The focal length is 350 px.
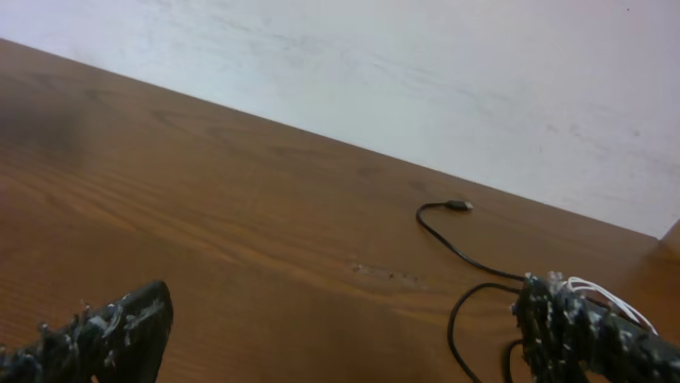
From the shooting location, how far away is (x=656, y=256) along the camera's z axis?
0.565 m

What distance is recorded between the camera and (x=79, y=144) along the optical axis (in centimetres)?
41.9

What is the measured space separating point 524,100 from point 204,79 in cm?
53.8

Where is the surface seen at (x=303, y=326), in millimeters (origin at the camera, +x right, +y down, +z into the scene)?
(-28, 113, 287)

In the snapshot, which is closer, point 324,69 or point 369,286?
point 369,286

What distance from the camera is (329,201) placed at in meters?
0.454

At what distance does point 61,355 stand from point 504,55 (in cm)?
59.8

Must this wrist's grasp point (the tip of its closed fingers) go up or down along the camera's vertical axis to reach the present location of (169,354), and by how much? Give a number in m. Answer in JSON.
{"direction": "down", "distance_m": 0.081}

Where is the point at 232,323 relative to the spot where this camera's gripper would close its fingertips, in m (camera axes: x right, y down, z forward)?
(-0.083, 0.071, 0.177)

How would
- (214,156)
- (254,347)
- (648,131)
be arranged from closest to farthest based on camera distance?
(254,347) < (214,156) < (648,131)

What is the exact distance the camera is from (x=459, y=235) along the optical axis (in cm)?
46.4

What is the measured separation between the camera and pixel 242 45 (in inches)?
22.32

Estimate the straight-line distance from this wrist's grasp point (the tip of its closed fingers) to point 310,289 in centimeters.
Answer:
23.6

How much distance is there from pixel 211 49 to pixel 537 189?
61.8 centimetres

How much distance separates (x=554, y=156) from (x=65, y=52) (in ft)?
2.903

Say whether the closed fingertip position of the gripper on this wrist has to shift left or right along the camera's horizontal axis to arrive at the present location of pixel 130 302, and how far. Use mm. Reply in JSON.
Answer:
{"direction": "left", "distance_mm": 51}

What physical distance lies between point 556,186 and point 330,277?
0.488 meters

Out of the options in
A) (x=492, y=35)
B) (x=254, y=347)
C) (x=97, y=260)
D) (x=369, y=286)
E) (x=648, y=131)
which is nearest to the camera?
(x=254, y=347)

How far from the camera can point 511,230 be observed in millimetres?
515

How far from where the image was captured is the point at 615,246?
55.7 centimetres

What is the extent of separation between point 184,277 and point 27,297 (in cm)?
10.5

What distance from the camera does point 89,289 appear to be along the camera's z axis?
0.265 metres

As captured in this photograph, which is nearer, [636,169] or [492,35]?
[492,35]

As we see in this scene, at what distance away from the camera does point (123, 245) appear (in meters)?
0.309

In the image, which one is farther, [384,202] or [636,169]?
[636,169]

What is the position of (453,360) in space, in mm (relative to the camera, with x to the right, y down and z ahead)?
(100, 147, 296)

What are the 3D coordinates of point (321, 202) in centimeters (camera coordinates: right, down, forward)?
(-2.0, 1.6, 44.7)
